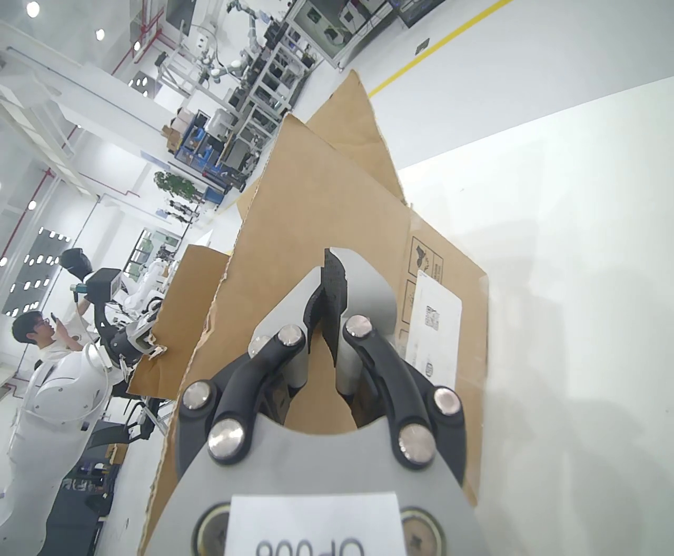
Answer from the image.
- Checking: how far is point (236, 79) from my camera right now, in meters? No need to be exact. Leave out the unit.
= 4.94
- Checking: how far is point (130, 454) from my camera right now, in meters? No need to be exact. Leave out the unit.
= 3.66
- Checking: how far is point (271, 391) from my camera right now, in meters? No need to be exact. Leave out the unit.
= 0.08
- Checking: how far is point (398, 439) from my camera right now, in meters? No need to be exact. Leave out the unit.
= 0.06
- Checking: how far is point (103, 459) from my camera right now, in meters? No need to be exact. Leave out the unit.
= 3.70
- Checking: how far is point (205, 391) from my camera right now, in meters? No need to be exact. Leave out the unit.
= 0.07
